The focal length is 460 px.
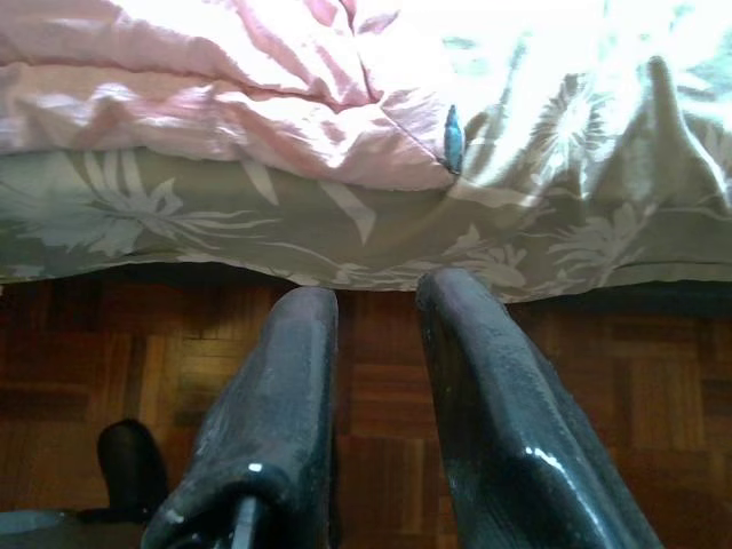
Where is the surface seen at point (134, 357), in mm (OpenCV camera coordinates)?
(-352, 131, 711)

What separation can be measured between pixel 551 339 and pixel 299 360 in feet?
2.503

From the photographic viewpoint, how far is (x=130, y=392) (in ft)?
2.318

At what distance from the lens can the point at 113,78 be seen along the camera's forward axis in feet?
0.874

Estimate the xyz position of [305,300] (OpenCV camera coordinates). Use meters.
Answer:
(-0.010, 0.005, 0.083)

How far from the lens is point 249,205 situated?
1.122ft

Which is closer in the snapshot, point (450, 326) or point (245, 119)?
point (450, 326)

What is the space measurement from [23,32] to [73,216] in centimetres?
13.7

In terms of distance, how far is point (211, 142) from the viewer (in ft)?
0.946

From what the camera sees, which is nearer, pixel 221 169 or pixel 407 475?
pixel 221 169

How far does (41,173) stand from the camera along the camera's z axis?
0.309 m

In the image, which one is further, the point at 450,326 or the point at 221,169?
the point at 221,169

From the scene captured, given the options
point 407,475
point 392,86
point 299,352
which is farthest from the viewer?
point 407,475

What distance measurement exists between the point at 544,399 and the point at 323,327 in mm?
35

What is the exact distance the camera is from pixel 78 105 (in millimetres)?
272

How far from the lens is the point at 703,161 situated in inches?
12.38

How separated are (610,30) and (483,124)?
98 mm

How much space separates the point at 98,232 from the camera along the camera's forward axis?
0.389 metres

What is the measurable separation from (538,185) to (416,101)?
0.107 m

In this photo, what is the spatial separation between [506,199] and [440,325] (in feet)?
0.853

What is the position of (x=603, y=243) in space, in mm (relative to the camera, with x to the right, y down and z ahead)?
(201, -25, 382)

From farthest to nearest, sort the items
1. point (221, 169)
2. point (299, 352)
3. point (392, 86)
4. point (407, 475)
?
point (407, 475), point (221, 169), point (392, 86), point (299, 352)

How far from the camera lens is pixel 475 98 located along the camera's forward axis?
0.292 meters
